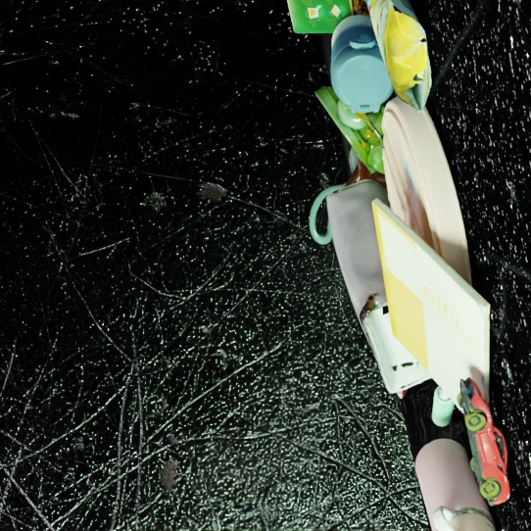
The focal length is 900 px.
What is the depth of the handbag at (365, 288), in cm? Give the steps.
Opposite edges: (351, 183), (400, 394)
Actual span parallel to the image plane ≈ 24.1 cm
Apparent span = √((400 − 351)² + (394 − 183)²) = 217 px
Depth = focal length × actual span / apparent span = 900 × 24.1 / 217 = 100.0 cm
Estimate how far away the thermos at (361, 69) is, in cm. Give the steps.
Opposite edges: (344, 18), (376, 112)
Actual span parallel to the image plane ≈ 10.1 cm
Apparent span = √((376 − 344)² + (112 − 18)²) = 99 px
Depth = focal length × actual span / apparent span = 900 × 10.1 / 99 = 91.8 cm
